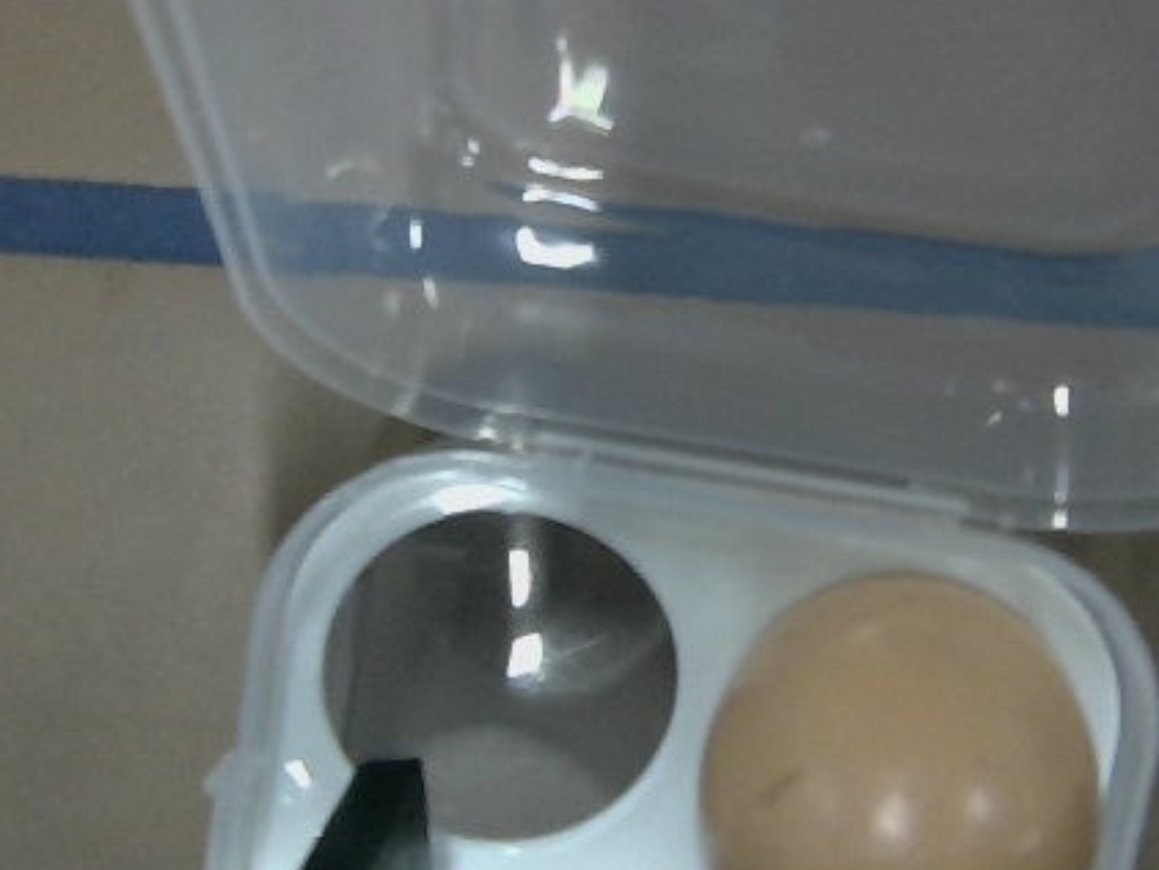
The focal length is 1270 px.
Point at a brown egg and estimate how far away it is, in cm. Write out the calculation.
Pixel: (901, 780)
Opposite edges: (703, 801), (1097, 801)
Size in the image = 1097 - 703 = 394 px
Actual size ≈ 4.1 cm
Distance from the camera = focal length × actual size / size in the image = 1270 × 4.1 / 394 = 13.2 cm
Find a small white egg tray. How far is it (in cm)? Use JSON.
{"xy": [728, 546], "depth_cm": 14.8}
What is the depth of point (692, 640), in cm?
15.0
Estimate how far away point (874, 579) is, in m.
0.143
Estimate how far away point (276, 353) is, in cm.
17.1
